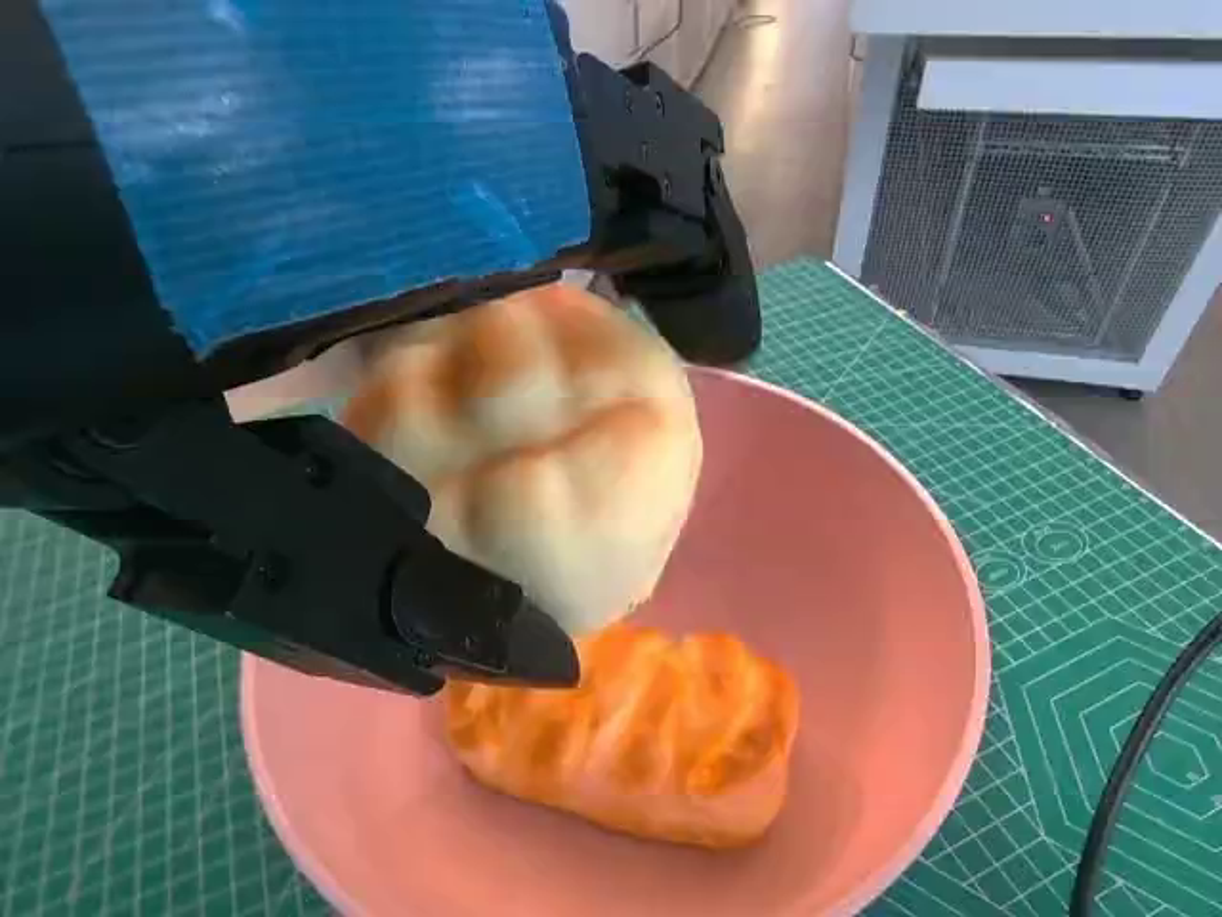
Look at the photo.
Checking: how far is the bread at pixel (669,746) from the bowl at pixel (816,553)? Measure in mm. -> Approx. 89 millimetres
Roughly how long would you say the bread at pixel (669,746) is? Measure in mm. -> Approx. 99 millimetres
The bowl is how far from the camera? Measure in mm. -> Approx. 258 millimetres
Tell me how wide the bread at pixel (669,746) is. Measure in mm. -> Approx. 57 millimetres
